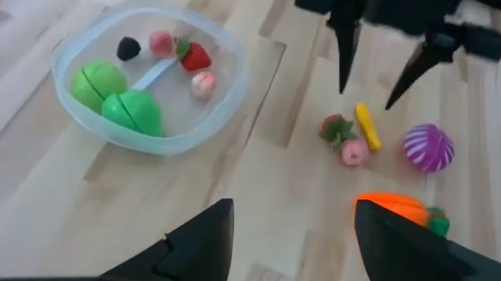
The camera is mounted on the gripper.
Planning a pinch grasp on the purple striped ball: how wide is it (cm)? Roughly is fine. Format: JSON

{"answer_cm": 5}

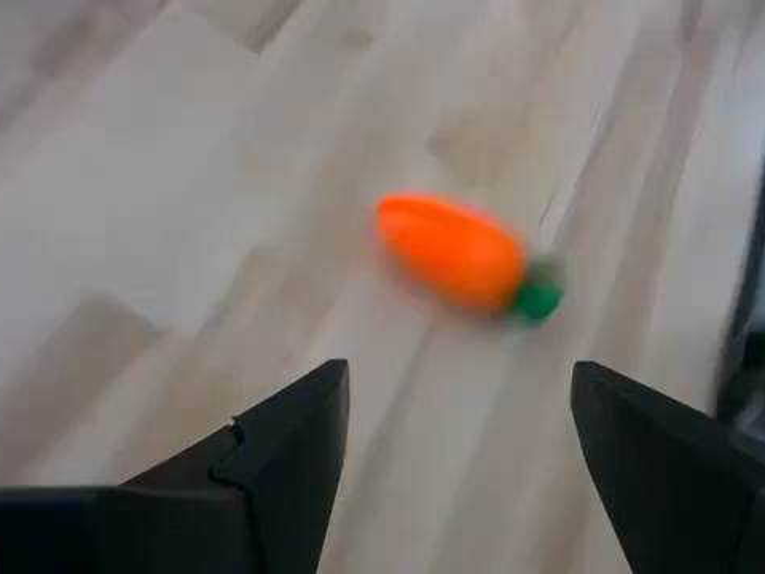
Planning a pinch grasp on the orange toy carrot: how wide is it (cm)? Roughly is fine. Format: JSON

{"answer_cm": 4}

